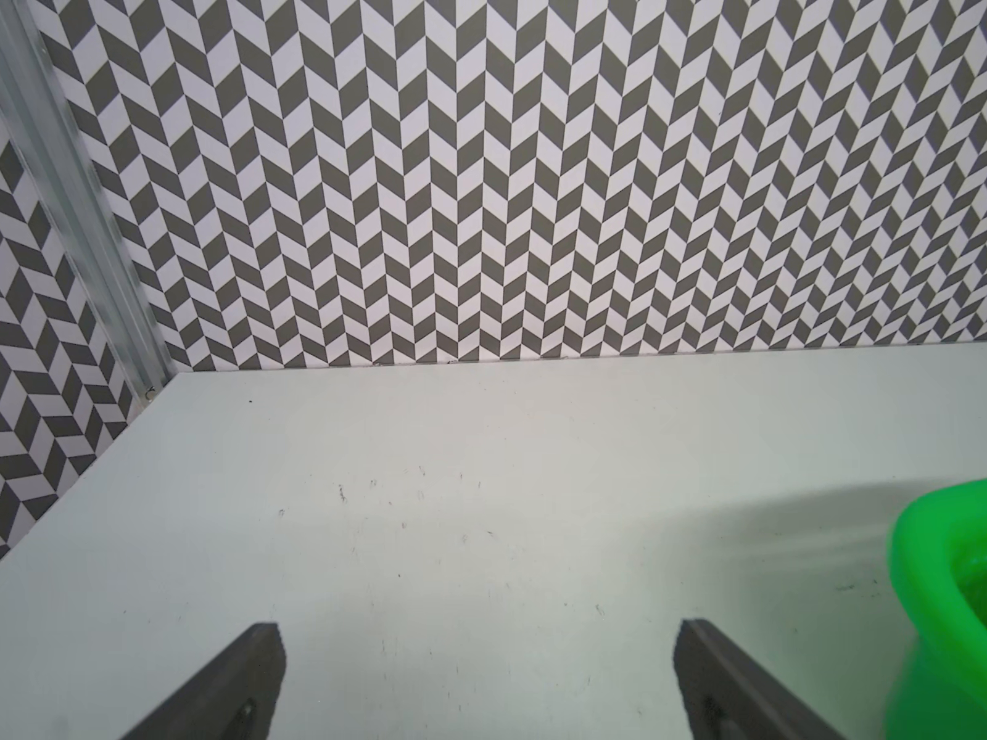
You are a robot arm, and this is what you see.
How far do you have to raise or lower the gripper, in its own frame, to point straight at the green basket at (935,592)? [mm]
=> 36 down
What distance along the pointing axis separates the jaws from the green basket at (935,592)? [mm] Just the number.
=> 34
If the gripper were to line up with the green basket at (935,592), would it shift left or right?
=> right
